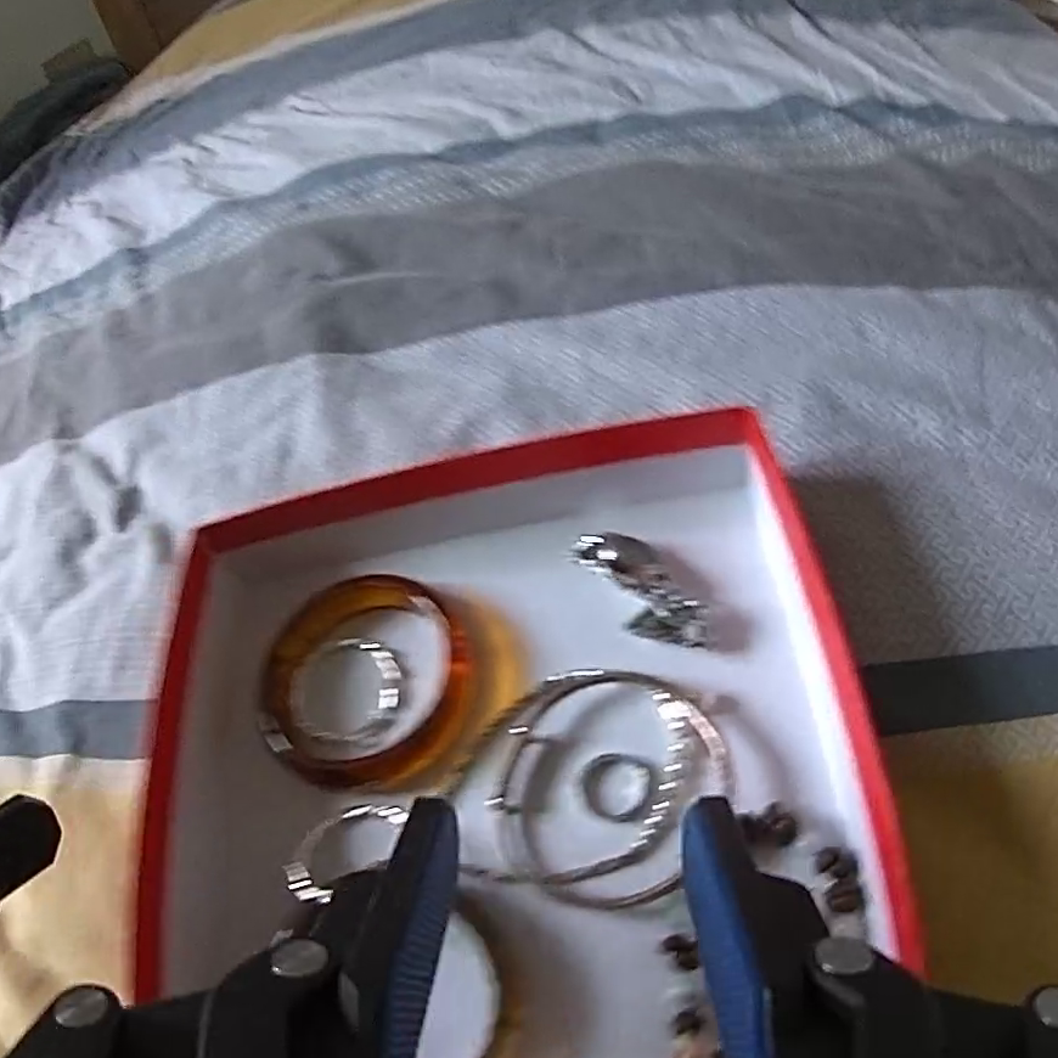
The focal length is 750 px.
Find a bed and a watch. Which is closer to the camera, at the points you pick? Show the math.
Bed: pixel (704, 266), depth ≈ 32.2 cm
Watch: pixel (656, 595), depth ≈ 23.5 cm
Depths: 23.5 < 32.2
Answer: watch
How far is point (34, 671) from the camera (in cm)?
27.4
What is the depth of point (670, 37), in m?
0.555
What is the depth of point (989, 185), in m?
0.337
